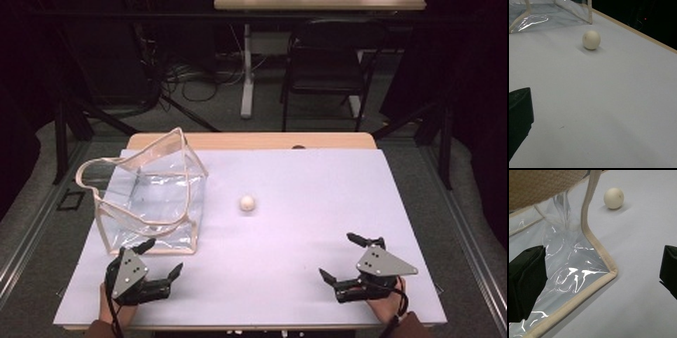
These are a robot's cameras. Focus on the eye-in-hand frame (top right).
- depth difference (the bag at 536,14 farther than the ball at 591,39): 5 inches
- depth difference (the spot at pixel 636,12 farther than the spot at pixel 592,52): 56 inches
- depth difference (the spot at pixel 566,49 farther than the spot at pixel 620,102): 4 inches
- depth difference (the spot at pixel 547,17 farther than the spot at pixel 586,34): 5 inches
- the spot at pixel 619,153 depth (from camera): 7 inches
- line length the bag at 536,14 to the ball at 591,39: 9 inches
- estimated 3D distance, the spot at pixel 619,153 to the spot at pixel 636,12: 75 inches
